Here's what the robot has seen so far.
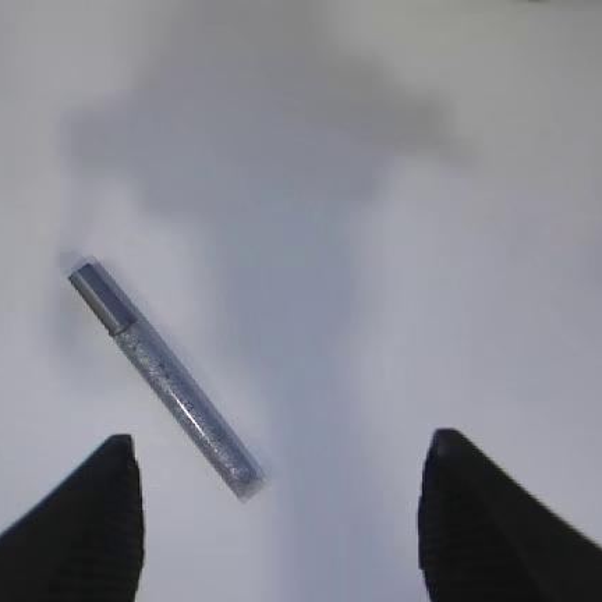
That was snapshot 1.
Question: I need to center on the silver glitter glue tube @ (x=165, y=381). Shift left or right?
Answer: Left.

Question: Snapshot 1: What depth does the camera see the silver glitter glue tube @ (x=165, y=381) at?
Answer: 304 millimetres.

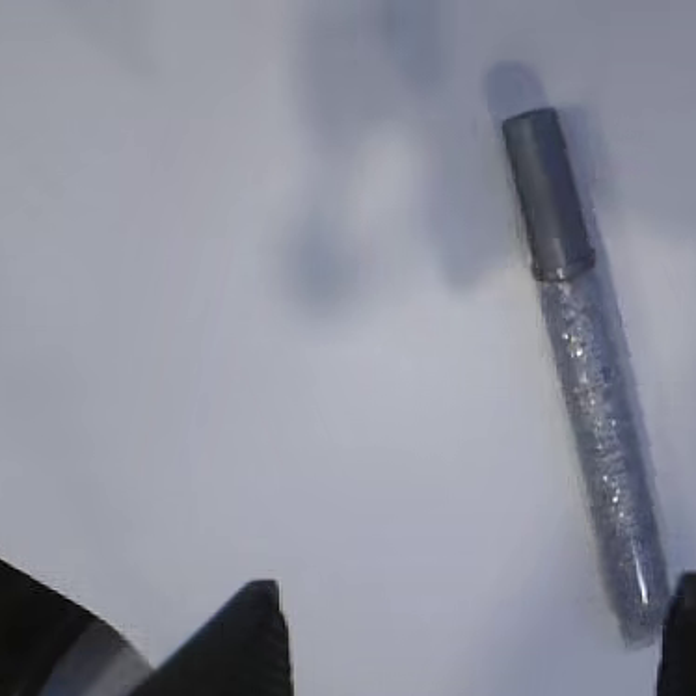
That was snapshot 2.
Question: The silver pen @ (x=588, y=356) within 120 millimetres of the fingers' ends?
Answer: Yes.

